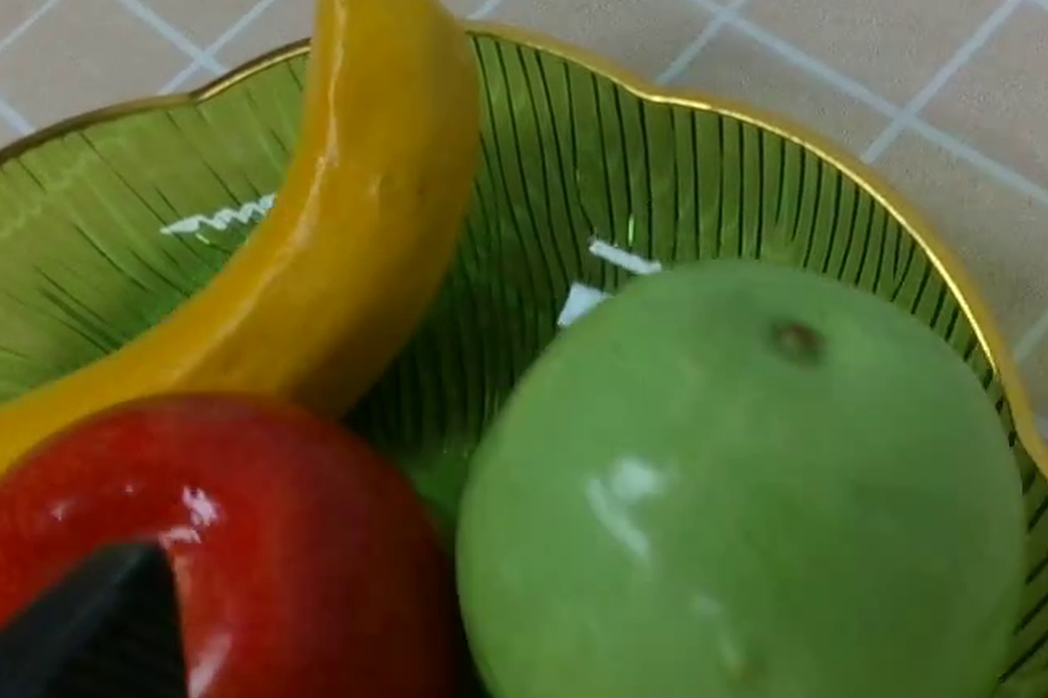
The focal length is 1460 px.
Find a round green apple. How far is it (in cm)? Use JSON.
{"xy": [737, 542], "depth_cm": 17.9}
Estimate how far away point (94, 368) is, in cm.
27.0
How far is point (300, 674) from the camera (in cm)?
20.4
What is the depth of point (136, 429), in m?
0.23
